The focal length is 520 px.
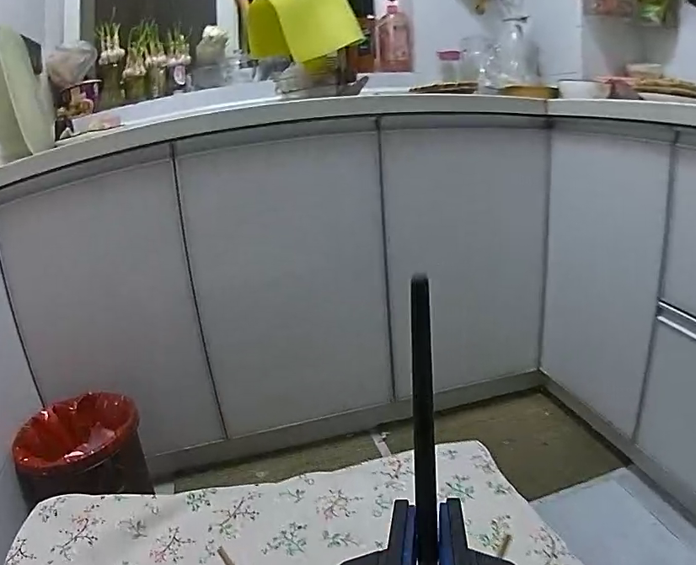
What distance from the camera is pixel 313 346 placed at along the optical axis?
110.0cm

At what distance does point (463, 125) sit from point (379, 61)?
1.998ft

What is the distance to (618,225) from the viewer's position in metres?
0.912

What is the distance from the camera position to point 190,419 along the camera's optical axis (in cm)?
106.6

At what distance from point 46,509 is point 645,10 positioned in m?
1.750

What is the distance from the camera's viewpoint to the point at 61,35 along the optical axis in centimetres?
131.3

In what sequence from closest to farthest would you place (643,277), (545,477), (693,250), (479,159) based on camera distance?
(693,250) → (643,277) → (545,477) → (479,159)

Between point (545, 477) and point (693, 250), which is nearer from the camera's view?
point (693, 250)

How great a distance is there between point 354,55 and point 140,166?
834mm

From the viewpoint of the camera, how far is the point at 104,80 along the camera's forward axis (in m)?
1.334

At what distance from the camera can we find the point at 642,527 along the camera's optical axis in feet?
2.594

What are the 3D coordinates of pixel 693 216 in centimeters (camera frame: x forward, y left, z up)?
(72.2, -55.7, 13.7)

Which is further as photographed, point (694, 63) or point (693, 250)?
point (694, 63)

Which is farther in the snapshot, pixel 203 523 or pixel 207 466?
pixel 207 466

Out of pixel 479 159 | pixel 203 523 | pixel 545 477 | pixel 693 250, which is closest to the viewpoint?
pixel 203 523

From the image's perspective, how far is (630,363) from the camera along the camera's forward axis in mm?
918

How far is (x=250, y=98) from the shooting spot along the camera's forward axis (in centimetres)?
146.0

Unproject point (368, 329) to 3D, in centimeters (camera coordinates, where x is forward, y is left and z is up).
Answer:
(112.0, -4.4, -10.2)

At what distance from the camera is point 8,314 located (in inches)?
34.90

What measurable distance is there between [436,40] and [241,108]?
85.7 cm

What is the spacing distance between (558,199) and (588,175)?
12.6cm

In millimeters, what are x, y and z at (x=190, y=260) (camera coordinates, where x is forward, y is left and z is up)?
(984, 307, 51)

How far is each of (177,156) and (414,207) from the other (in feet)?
1.597
